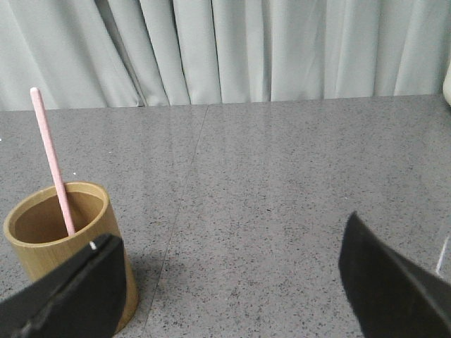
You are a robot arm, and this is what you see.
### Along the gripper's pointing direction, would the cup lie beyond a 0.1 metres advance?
yep

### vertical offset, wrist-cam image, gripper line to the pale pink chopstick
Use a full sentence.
In the wrist camera image, the vertical offset of the pale pink chopstick from the gripper's pointing line is 0.015 metres up.

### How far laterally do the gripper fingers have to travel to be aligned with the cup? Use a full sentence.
Compared with the fingertips, the cup sits off to the side by 0.170 metres left.

